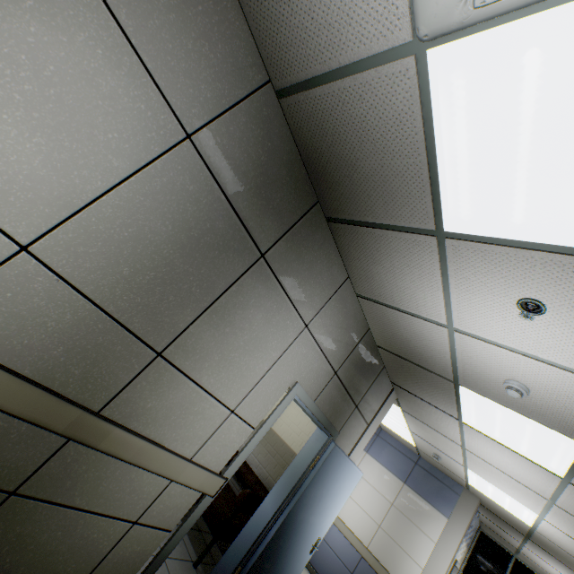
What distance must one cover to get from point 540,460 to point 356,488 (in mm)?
4762

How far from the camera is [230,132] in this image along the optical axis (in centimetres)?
180

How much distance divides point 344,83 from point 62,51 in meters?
1.32

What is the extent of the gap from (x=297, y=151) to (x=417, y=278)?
135 centimetres

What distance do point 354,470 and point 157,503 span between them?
2.78 meters

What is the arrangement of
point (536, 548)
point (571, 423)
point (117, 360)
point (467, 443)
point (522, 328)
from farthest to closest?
1. point (536, 548)
2. point (467, 443)
3. point (571, 423)
4. point (522, 328)
5. point (117, 360)

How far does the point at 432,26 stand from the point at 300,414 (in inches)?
196

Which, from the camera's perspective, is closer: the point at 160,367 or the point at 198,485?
the point at 160,367

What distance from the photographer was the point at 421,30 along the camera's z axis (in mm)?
1127

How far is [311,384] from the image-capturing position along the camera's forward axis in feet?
10.1

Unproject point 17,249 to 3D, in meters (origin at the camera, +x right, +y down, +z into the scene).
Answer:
(-1.24, -0.17, 1.32)

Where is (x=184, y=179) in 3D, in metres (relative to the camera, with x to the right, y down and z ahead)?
(-0.61, -0.63, 1.70)

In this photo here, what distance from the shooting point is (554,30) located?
935mm

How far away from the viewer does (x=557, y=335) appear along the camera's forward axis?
1.76m

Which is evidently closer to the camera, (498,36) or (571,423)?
(498,36)

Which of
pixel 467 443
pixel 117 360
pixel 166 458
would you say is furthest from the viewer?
pixel 467 443

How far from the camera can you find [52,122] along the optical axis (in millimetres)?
1279

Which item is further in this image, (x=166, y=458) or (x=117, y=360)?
(x=166, y=458)

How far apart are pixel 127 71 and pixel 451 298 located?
2.43 metres

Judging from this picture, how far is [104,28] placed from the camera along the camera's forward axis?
1306mm

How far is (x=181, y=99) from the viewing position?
1.58m

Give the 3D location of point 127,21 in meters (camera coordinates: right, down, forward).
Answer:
(-0.75, -1.25, 1.35)

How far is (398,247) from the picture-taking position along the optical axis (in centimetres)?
216
